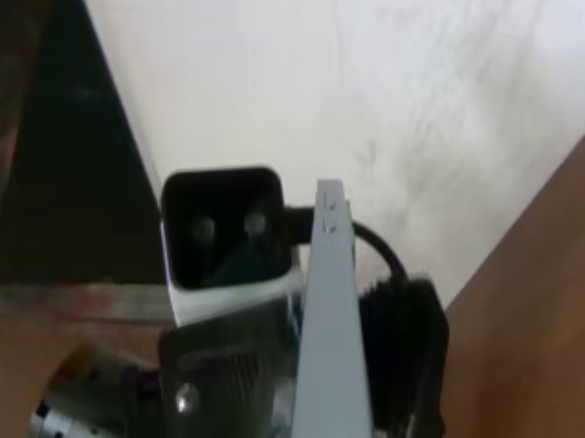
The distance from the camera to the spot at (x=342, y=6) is 37cm.
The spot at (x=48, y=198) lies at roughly 88cm from the camera.
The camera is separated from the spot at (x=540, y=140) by 47cm.
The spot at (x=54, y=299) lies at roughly 105cm from the camera.
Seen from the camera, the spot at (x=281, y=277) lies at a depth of 22cm.
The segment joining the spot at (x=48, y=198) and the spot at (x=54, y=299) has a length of 24cm.
